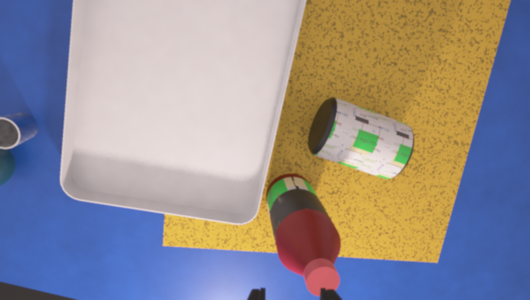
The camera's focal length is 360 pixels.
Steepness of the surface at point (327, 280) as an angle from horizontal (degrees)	0
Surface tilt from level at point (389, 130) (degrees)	40
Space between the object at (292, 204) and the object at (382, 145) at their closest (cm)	4
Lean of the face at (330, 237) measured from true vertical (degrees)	28
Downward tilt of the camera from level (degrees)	74
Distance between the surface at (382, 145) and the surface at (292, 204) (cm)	12
